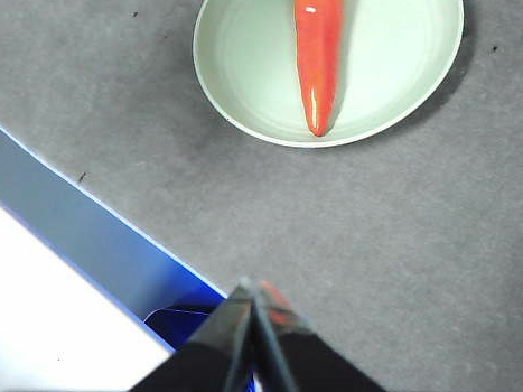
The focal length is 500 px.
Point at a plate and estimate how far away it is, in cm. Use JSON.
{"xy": [403, 25], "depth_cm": 38.2}
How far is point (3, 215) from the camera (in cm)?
42.7
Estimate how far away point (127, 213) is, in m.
0.392
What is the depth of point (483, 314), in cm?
31.0
